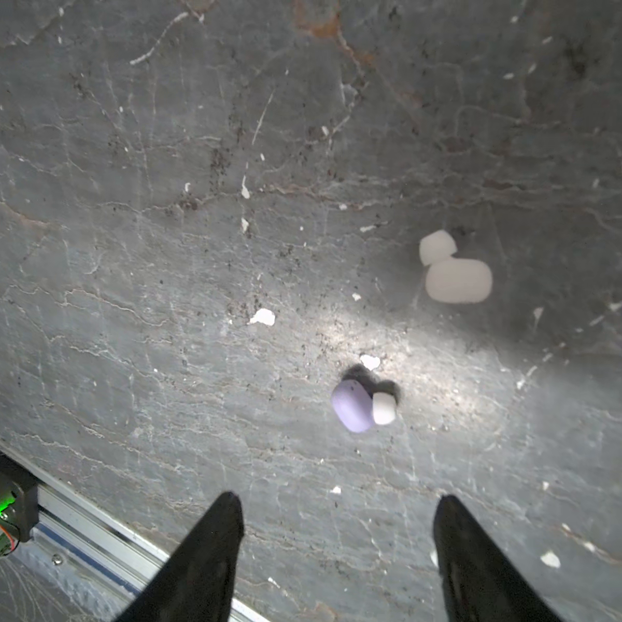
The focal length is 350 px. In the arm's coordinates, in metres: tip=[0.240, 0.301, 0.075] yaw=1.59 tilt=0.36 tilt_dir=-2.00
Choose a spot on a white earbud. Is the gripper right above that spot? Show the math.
White earbud: pixel (455, 278)
Spot straight below the gripper: (379, 401)
Offset right in the image ≈ 0.025 m
Offset up in the image ≈ 0.052 m
Image right, in the arm's axes = (cos(yaw), sin(yaw)) = (cos(1.59), sin(1.59)) = (-0.019, 1.000)
Image up, in the arm's axes = (-sin(yaw), cos(yaw)) = (-1.000, -0.019)
Move = offset right × image right + offset up × image up = 0.025 × (-0.019, 1.000) + 0.052 × (-1.000, -0.019) = (-0.052, 0.024) m
New position = tip + move = (0.240, 0.301) + (-0.052, 0.024) = (0.188, 0.325) m
Length of the move = √((-0.052)² + 0.024²) = 0.057 m
Lined up (within 0.02 m)? 0.057 ≥ 0.02, so no
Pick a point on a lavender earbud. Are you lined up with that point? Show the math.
Lavender earbud: pixel (351, 405)
Spot straight below the gripper: (379, 401)
Offset right in the image ≈ -0.010 m
Offset up in the image ≈ -0.001 m
Image right, in the arm's axes = (cos(yaw), sin(yaw)) = (cos(1.59), sin(1.59)) = (-0.019, 1.000)
Image up, in the arm's axes = (-sin(yaw), cos(yaw)) = (-1.000, -0.019)
Move = offset right × image right + offset up × image up = -0.010 × (-0.019, 1.000) + (-0.001) × (-1.000, -0.019) = (0.001, -0.010) m
New position = tip + move = (0.240, 0.301) + (0.001, -0.010) = (0.241, 0.291) m
Length of the move = √(0.001² + (-0.010)²) = 0.010 m
Lined up (within 0.02 m)? 0.010 < 0.02, so yes
